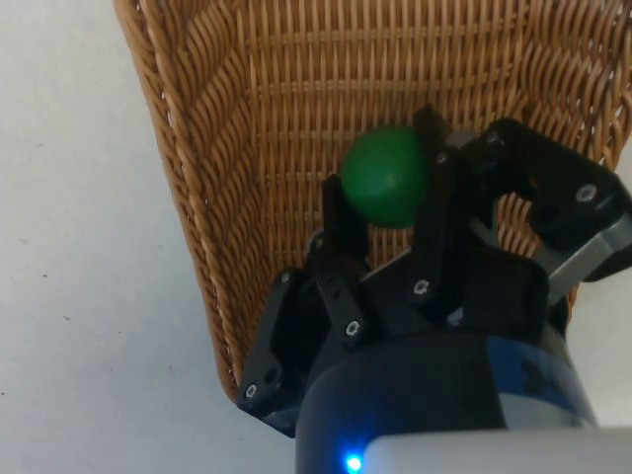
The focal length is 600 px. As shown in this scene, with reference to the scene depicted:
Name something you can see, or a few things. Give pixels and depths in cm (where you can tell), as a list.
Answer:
- basket (207,197): 27.2 cm
- ball (387,176)

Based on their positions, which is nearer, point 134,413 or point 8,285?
point 8,285

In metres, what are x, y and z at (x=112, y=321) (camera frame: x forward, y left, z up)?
(0.416, 0.142, -0.051)

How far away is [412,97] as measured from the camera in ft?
0.949

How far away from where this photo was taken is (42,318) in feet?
1.359

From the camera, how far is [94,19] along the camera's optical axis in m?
0.277

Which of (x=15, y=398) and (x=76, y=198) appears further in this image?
(x=15, y=398)

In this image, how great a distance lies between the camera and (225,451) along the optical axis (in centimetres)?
52.8

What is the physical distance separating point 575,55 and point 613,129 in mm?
35

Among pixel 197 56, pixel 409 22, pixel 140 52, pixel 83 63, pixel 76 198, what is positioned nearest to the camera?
pixel 140 52

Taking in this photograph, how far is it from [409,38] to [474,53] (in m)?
0.032

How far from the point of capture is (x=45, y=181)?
0.338 metres

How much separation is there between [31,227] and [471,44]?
0.878ft

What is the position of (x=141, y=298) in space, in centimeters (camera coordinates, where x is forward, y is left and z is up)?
(40.1, 11.7, -3.4)

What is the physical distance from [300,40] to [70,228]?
0.608 feet

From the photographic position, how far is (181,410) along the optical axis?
1.599 ft

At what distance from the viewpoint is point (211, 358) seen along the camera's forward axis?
0.442m

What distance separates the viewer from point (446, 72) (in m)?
0.280
